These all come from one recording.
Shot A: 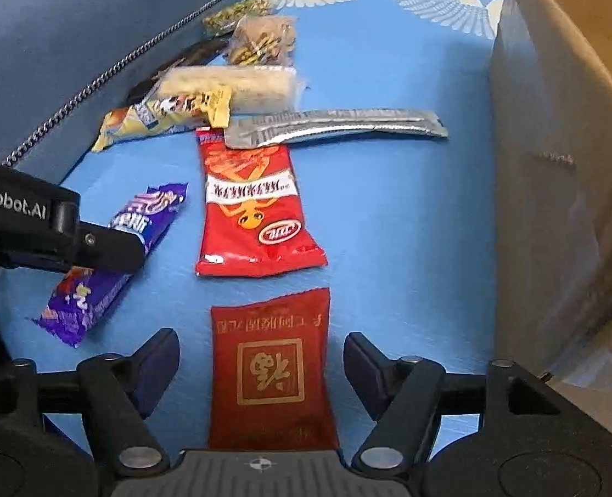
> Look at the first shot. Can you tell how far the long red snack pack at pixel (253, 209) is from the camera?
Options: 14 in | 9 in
9 in
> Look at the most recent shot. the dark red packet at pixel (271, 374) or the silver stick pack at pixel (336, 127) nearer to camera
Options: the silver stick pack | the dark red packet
the dark red packet
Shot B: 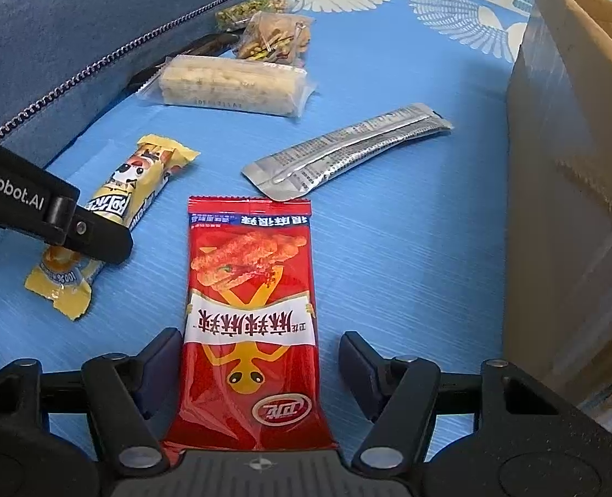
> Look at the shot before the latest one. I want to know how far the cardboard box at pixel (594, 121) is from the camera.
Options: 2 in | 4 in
4 in
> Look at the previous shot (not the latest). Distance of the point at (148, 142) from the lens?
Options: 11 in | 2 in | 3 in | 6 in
11 in
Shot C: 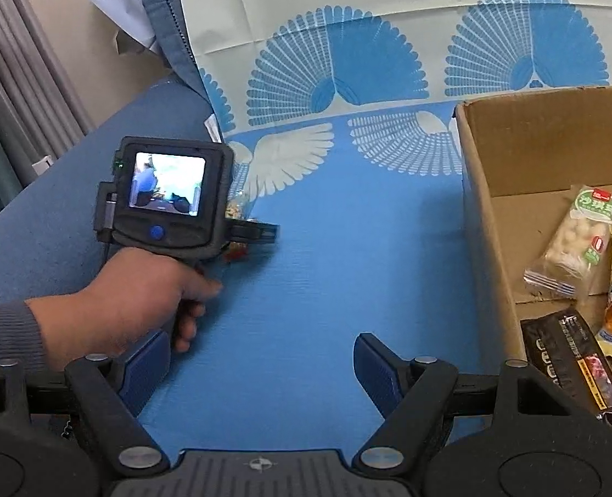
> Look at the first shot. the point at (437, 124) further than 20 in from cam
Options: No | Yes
No
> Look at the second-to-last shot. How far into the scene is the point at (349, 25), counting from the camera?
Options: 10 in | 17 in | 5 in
17 in
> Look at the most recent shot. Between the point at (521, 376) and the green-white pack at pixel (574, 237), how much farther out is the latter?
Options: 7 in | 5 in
7 in
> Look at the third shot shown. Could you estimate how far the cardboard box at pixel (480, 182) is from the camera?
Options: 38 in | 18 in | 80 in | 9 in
9 in
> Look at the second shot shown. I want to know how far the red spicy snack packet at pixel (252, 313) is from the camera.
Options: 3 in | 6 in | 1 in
6 in
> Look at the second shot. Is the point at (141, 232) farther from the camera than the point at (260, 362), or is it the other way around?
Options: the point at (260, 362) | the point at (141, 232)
the point at (141, 232)
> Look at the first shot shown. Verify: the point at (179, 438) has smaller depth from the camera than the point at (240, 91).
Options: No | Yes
Yes
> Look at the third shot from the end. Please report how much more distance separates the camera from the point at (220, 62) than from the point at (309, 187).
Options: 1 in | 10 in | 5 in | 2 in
5 in
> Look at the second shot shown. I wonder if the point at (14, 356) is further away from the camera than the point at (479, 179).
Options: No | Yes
No
